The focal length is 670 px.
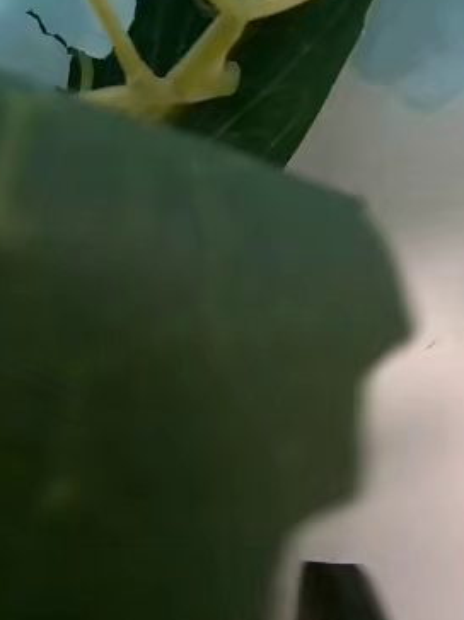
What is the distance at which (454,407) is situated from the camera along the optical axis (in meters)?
0.121

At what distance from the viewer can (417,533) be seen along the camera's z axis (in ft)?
0.397

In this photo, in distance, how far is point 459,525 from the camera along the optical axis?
121 mm

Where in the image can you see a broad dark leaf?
[9,386]

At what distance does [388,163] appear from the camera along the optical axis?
119mm
